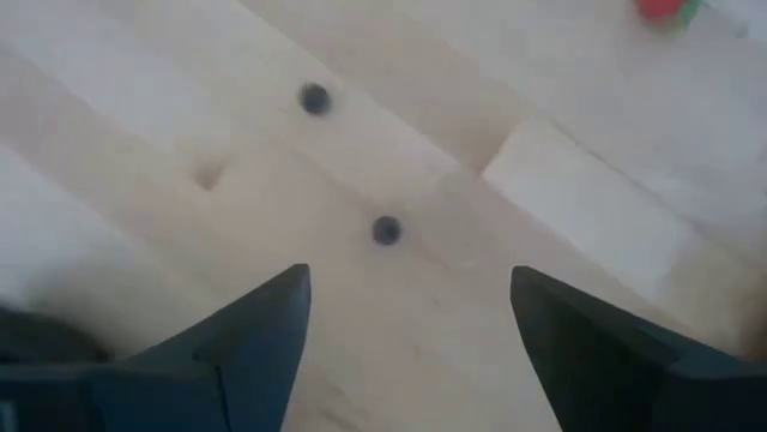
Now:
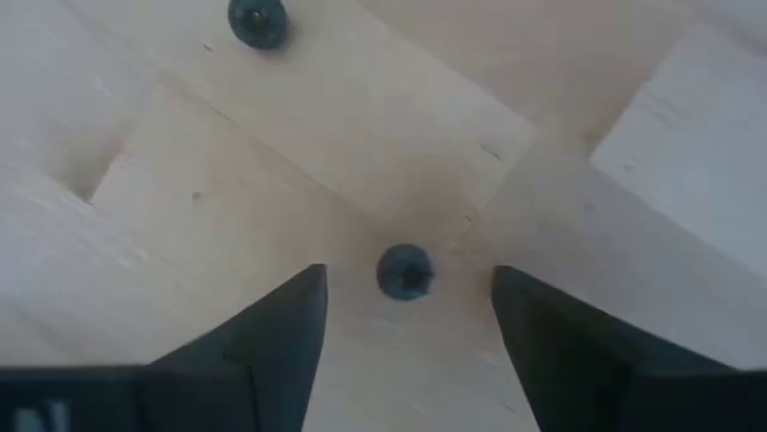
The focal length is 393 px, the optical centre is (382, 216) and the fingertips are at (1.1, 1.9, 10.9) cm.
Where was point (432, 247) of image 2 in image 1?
[401, 217]
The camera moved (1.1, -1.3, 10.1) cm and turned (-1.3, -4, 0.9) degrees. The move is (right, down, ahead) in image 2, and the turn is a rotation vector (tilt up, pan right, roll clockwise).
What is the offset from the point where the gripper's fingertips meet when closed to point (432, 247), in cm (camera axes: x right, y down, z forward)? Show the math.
Same point in image 1: (401, 217)
Lens distortion: small
With the camera's turn undone = (401, 217) rotated by (1.3, 4, -0.9) degrees = (429, 208)
Parallax in y = 208 - 247 = -39 px
Pixels from centre = 208 - 216 = -8 px
Depth = (focal length * move down - pixels from centre * move ahead) / parallax = (393 * (-1.3) - (-8) * 10.1) / (-39) = (-510.9 - (-80.8)) / (-39) = -430.1 / (-39) = 11.0 cm
Right of the camera = (x - centre x) * depth / focal length = (432 - 382) * 11.0 / 393 = 1.4 cm
Down from the camera = (y - centre y) * depth / focal length = (247 - 216) * 11.0 / 393 = 0.9 cm
Offset = (right, down, depth) - fingertips = (1.4, 0.9, 11.0) - (1.1, 1.9, 10.9) = (0.3, -1.0, 0.1) cm
Would closing now pinch that exact spot? yes
